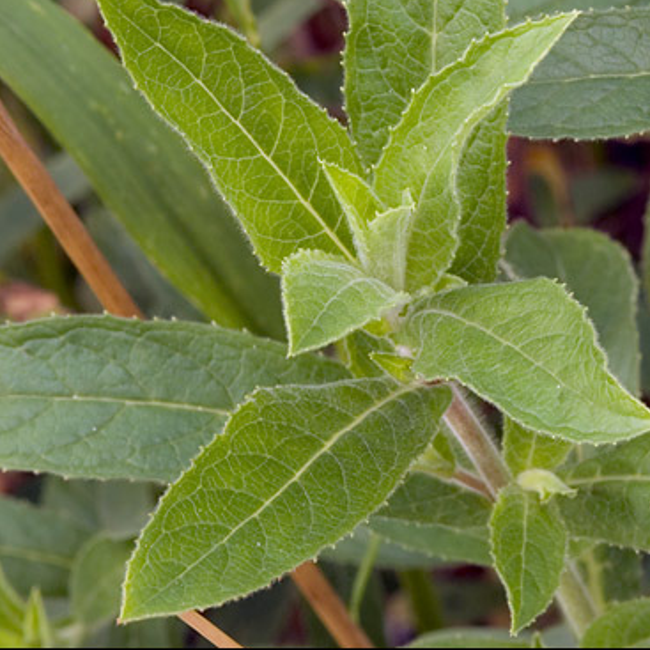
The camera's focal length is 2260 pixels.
What depth does the camera see the broad green leaf located at (277,489) at, in inches? Number only.
12.8
What does the broad green leaf located at (277,489) measure across, in inches? Number only.
0.9
how long the broad green leaf located at (277,489) is, in inches? Number only.
2.2
